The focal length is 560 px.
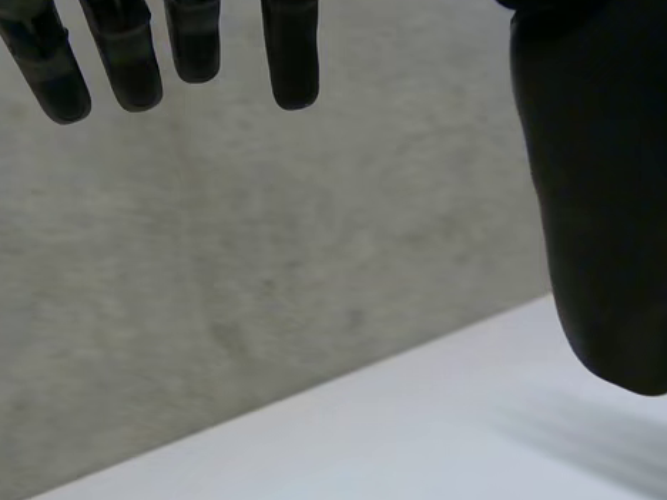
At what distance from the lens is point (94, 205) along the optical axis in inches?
23.73

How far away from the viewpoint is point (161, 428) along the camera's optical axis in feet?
2.126

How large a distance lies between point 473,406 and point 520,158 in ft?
1.534

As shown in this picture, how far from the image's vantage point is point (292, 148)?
0.719 m

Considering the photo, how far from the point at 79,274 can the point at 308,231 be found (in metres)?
0.286

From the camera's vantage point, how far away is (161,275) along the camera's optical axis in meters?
0.642

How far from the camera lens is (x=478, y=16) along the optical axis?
86.4 cm

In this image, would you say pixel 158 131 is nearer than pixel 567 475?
No

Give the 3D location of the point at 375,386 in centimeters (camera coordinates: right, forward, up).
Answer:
(5.2, 70.6, -17.3)

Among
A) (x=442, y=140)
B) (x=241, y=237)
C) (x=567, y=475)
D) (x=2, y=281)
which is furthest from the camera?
(x=442, y=140)

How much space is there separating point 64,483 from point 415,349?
0.474 metres

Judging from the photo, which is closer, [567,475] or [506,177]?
[567,475]

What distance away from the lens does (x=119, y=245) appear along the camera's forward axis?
617 millimetres

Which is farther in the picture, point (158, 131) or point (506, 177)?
point (506, 177)

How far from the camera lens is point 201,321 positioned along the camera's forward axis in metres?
0.668

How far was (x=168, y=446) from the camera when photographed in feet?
2.075

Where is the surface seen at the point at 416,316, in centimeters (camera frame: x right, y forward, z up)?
(12.2, 82.9, -9.9)

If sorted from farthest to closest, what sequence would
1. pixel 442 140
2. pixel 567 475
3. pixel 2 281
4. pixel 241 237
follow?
pixel 442 140 → pixel 241 237 → pixel 2 281 → pixel 567 475

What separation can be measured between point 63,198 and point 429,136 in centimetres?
50.5

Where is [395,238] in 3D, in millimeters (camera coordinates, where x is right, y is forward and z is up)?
(87, 804, 16)

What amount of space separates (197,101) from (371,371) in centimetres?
40.9

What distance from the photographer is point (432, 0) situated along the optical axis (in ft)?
2.691

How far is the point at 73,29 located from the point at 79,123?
9.9 cm
